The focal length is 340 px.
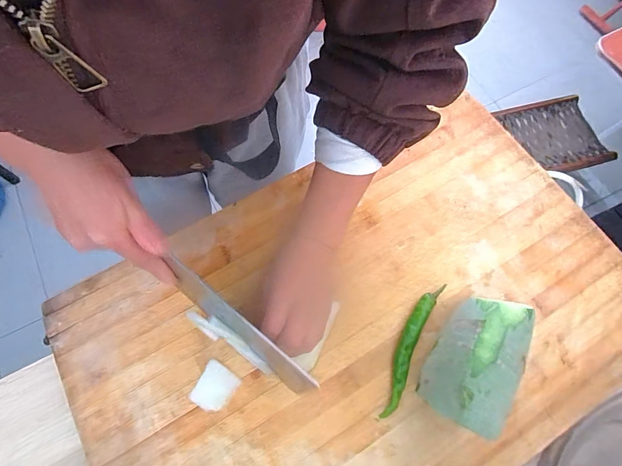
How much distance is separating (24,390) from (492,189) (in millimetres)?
542

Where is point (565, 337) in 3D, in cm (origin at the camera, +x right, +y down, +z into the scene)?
(25.8, 10.6, 35.1)

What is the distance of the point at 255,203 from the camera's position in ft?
1.307

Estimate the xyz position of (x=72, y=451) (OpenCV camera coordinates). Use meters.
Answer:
(-0.228, 0.209, 0.329)

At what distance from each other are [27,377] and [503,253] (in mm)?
513

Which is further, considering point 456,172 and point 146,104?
point 456,172

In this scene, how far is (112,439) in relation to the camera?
312mm

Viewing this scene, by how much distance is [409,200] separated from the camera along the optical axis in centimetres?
40.1

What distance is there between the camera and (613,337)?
359 mm

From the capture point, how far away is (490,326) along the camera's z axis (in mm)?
293

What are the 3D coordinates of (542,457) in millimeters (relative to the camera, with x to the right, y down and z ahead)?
(218, 211, 327)

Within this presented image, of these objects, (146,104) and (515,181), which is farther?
(515,181)

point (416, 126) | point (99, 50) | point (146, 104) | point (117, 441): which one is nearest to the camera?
point (99, 50)

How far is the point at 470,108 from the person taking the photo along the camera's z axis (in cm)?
43.9

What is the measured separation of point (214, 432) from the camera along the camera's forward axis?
0.317m

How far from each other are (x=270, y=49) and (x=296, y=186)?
246 mm

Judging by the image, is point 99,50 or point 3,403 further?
point 3,403

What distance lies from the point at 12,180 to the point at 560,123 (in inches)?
69.73

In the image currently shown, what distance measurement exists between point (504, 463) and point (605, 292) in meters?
0.204

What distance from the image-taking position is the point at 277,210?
0.394 m

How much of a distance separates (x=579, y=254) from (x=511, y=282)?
0.291 ft

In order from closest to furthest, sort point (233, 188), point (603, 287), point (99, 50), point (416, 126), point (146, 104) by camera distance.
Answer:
point (99, 50) → point (146, 104) → point (416, 126) → point (603, 287) → point (233, 188)

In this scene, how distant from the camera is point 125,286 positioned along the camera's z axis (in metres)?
0.360
